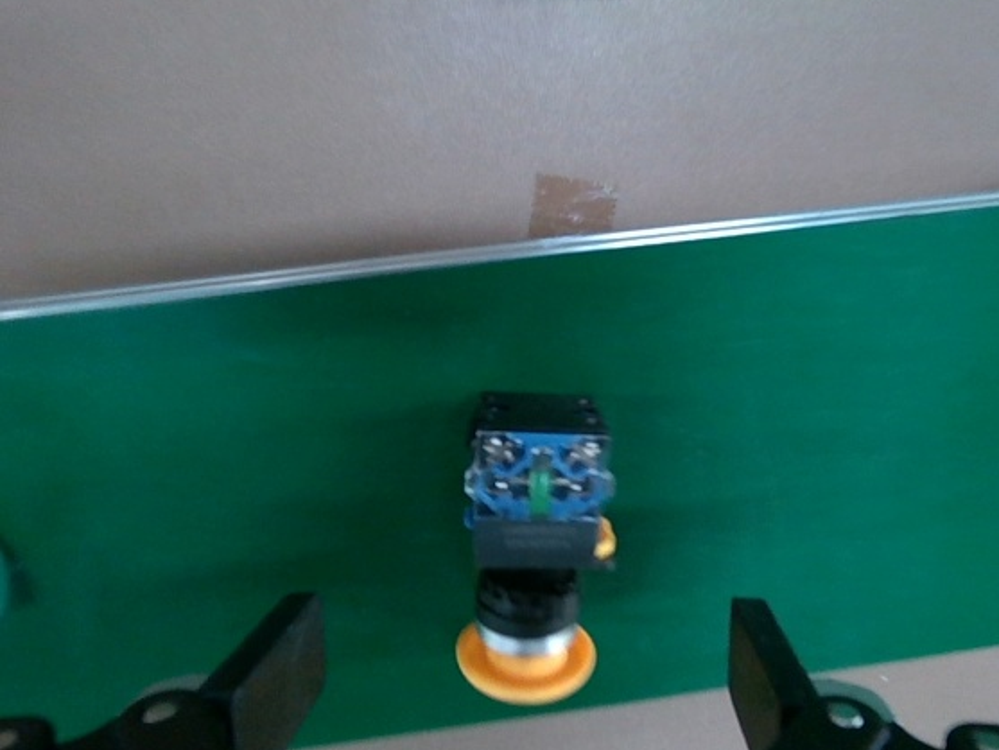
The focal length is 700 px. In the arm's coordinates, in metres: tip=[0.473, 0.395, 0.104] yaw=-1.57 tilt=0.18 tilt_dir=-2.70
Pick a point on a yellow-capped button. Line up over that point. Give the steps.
Yellow-capped button: at (537, 549)
Where the gripper would land: (531, 590)
Gap right in the picture ~ 0.002 m
Gap up in the picture ~ 0.013 m
Picture right, in the arm's axes = (cos(yaw), sin(yaw)) = (cos(-1.57), sin(-1.57)) = (0.001, -1.000)
Picture up, in the arm's axes = (-sin(yaw), cos(yaw)) = (1.000, 0.001)
Move = gap right * picture right + gap up * picture up = 0.002 * (0.001, -1.000) + 0.013 * (1.000, 0.001) = (0.013, -0.002) m
Target = tip + move = (0.473, 0.395) + (0.013, -0.002) = (0.486, 0.393) m
Distance to move = sqrt(0.013**2 + (-0.002)**2) = 0.013 m
Lined up already (within 0.02 m)? 0.013 < 0.02, so yes
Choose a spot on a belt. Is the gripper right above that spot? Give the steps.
Belt: at (861, 397)
Where the gripper would land: (531, 590)
Gap right in the picture ~ 0.097 m
Gap up in the picture ~ 0.037 m
Picture right, in the arm's axes = (cos(yaw), sin(yaw)) = (cos(-1.57), sin(-1.57)) = (0.001, -1.000)
Picture up, in the arm's axes = (-sin(yaw), cos(yaw)) = (1.000, 0.001)
Move = gap right * picture right + gap up * picture up = 0.097 * (0.001, -1.000) + 0.037 * (1.000, 0.001) = (0.037, -0.097) m
Target = tip + move = (0.473, 0.395) + (0.037, -0.097) = (0.510, 0.298) m
Distance to move = sqrt(0.037**2 + (-0.097)**2) = 0.104 m
Lined up (within 0.02 m)? 0.104 >= 0.02, so no
